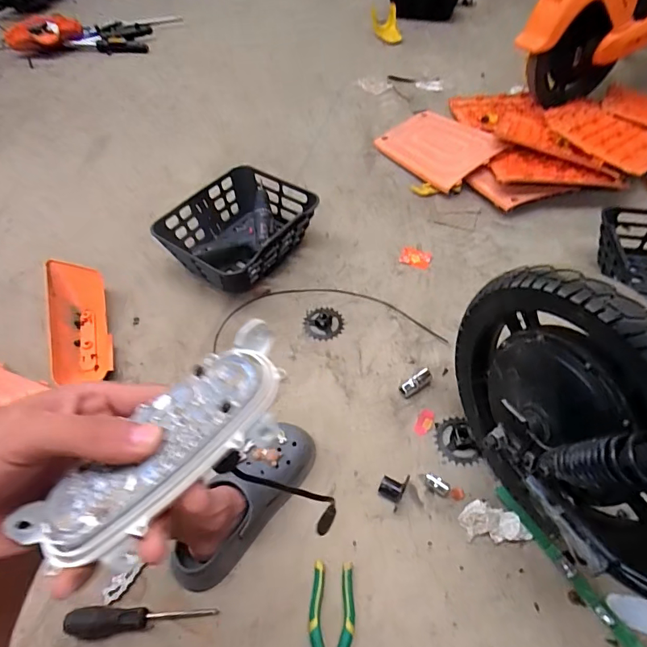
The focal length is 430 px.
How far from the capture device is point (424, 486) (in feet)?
2.315

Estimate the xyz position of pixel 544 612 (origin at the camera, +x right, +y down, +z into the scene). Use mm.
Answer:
(309, 405, 602)

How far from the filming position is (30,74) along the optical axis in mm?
1841

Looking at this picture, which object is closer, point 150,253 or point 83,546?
point 83,546

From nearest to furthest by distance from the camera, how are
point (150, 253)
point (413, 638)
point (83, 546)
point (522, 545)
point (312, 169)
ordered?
point (83, 546) → point (413, 638) → point (522, 545) → point (150, 253) → point (312, 169)

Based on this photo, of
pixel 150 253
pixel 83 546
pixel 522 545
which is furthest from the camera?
pixel 150 253

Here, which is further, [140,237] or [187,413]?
[140,237]

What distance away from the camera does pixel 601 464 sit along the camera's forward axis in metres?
0.396

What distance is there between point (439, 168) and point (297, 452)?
0.900 m

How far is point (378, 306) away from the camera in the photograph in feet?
3.091

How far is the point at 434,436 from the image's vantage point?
761 mm

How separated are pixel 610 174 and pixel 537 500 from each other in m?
0.996

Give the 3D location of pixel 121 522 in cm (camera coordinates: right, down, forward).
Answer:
(-8.8, 8.7, 18.7)

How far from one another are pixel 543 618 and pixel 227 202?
1.024 metres

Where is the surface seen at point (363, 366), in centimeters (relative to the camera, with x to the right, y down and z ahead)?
(8.0, 8.6, 85.8)

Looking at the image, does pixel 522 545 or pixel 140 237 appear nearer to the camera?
pixel 522 545

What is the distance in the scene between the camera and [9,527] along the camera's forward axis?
0.203 m

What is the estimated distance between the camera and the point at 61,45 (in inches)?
69.96

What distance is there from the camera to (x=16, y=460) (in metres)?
0.183

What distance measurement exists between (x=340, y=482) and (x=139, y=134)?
1335mm

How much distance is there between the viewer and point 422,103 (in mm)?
1546

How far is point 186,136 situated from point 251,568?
1.285 metres

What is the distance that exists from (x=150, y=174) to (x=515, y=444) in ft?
4.226
